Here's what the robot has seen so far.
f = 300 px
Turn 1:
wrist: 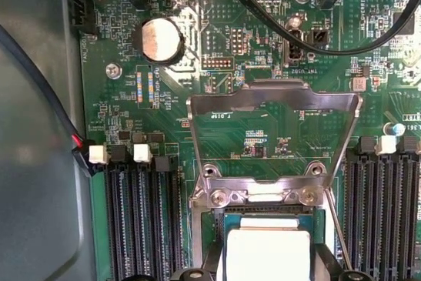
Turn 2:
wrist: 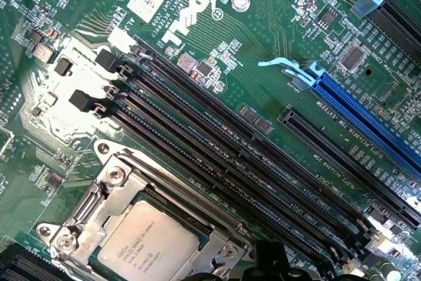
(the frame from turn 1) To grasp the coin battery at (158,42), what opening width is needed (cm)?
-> 2.1 cm
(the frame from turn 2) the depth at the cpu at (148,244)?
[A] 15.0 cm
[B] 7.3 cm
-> A
